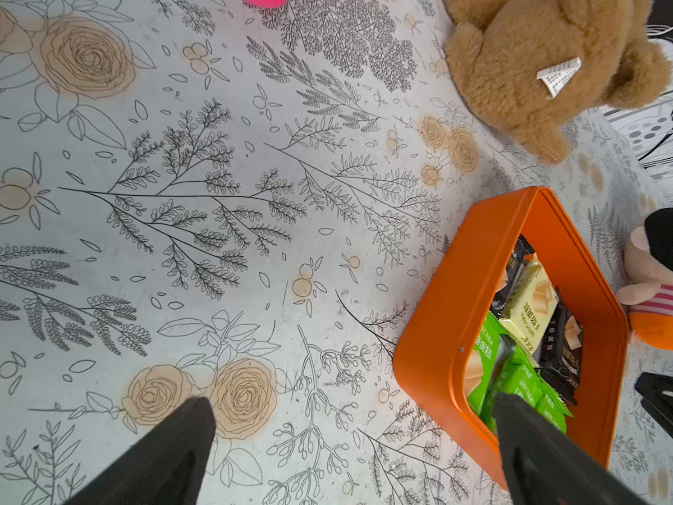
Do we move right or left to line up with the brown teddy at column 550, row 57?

right

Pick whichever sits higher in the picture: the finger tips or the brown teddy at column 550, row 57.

the brown teddy at column 550, row 57

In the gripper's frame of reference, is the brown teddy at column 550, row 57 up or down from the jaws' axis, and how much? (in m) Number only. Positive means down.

-0.097

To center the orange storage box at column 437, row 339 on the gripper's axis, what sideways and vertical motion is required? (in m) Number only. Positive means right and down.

[+0.060, +0.060]

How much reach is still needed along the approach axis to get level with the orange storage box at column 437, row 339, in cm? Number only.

8.9

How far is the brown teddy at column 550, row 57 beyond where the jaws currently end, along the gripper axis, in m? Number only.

0.208

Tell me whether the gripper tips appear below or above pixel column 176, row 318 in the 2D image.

below

